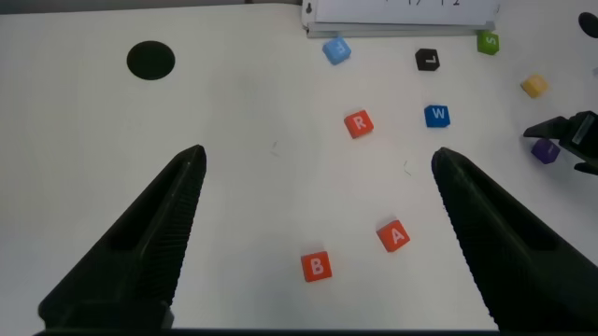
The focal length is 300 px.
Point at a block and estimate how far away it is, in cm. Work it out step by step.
Location: (314, 261)
Endpoints: (302, 269), (329, 263)
Apparent span = √((329 − 302)² + (269 − 263)²) = 28 px
True span ≈ 3.1 cm
Distance = focal length × true span ÷ apparent span = 300 × 3.1 ÷ 28 = 33.2 cm
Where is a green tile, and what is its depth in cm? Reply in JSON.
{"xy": [489, 43], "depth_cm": 49.3}
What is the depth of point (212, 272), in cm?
33.8
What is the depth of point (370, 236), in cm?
38.4
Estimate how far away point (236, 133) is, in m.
0.39
